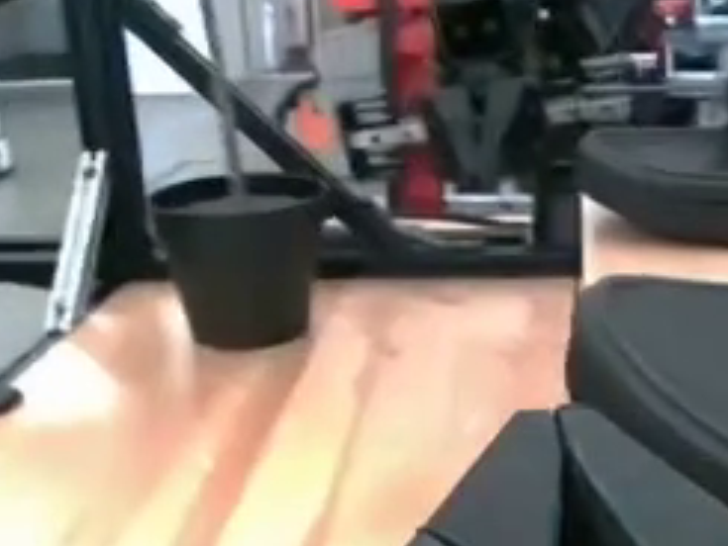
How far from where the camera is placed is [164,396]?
0.575m

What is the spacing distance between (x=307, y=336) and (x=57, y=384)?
0.518ft

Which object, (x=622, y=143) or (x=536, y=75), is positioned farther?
(x=536, y=75)

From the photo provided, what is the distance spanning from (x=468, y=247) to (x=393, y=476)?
1.004 feet

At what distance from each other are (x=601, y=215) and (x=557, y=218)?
0.384 m

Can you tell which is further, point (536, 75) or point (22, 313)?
point (22, 313)

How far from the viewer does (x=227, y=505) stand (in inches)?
18.02

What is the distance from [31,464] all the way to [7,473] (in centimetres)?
1.2

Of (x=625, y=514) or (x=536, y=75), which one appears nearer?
(x=625, y=514)

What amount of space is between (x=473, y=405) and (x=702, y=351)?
0.375 m

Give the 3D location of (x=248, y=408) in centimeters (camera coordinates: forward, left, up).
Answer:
(55.5, 6.4, -7.7)

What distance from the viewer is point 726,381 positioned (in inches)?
6.36

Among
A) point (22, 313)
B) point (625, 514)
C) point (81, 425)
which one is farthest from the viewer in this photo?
point (22, 313)

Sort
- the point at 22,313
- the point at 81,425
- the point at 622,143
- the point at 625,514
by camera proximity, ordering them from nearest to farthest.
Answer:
the point at 625,514 → the point at 622,143 → the point at 81,425 → the point at 22,313

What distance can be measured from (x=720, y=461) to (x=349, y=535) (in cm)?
30.6

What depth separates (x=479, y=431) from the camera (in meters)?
0.510

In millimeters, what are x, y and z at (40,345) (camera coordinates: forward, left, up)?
(662, 214, -49)

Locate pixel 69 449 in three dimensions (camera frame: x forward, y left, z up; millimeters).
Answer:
(522, 154, -94)

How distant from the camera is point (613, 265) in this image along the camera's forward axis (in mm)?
315

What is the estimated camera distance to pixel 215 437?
523 mm

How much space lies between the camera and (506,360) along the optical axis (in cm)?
59.4

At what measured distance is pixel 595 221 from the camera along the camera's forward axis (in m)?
0.354

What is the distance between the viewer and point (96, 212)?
0.737m
